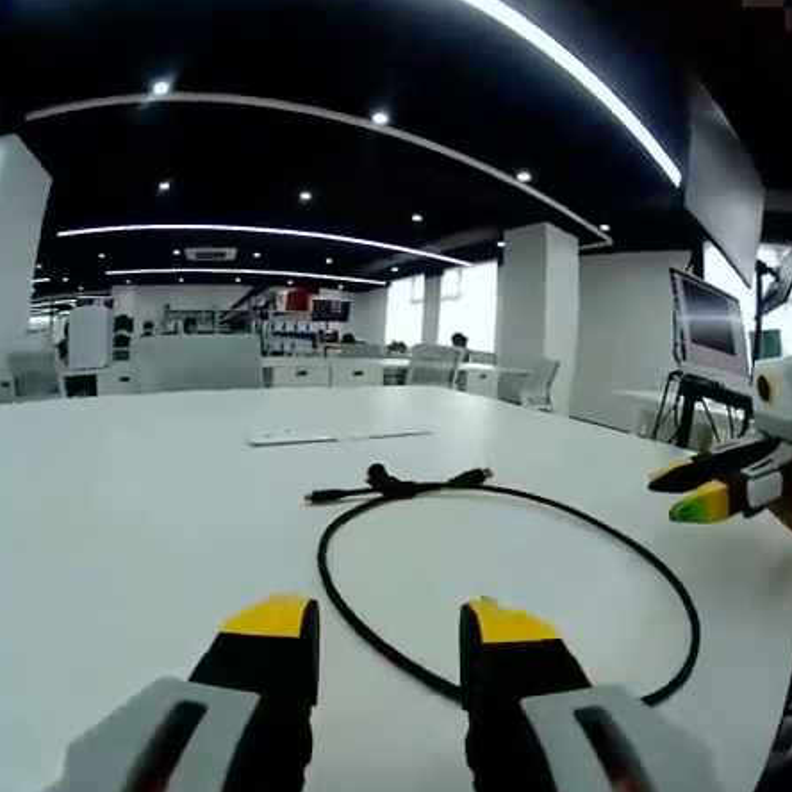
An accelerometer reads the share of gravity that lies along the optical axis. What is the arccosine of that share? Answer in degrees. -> 82
